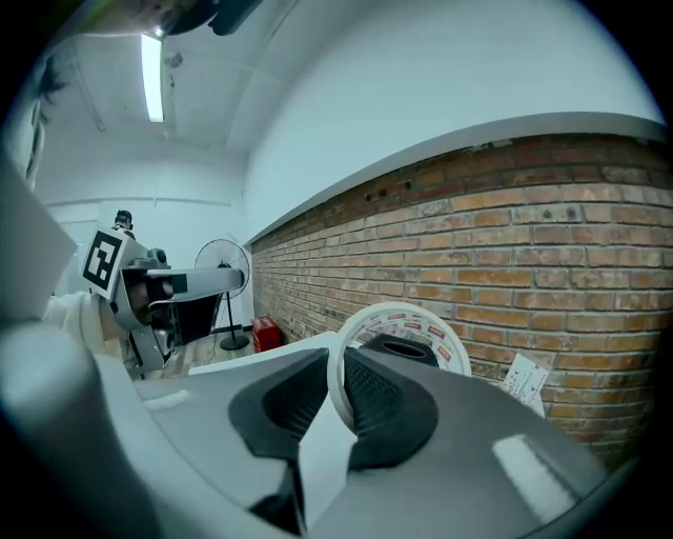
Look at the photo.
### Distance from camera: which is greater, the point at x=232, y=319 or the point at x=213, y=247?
Probably the point at x=232, y=319.

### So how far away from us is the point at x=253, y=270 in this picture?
Roughly 8.3 ft from the viewpoint.

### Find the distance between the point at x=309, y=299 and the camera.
The depth is 3.8 ft.

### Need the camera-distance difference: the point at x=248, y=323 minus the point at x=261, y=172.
Depth difference is 3.2 ft.

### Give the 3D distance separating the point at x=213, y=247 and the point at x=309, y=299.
The distance is about 5.7 ft.

